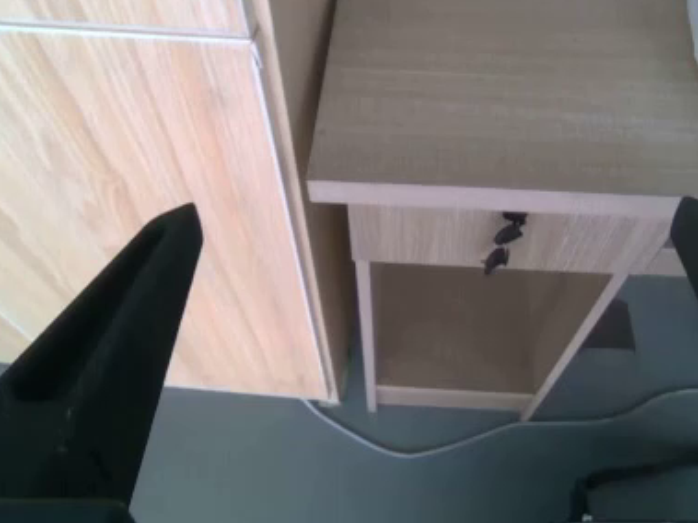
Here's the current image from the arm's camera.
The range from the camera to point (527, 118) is 20.0 in.
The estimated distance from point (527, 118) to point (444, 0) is 6.8 in.
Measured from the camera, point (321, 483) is 41.2 in away.
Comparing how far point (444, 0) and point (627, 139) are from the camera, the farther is point (444, 0).
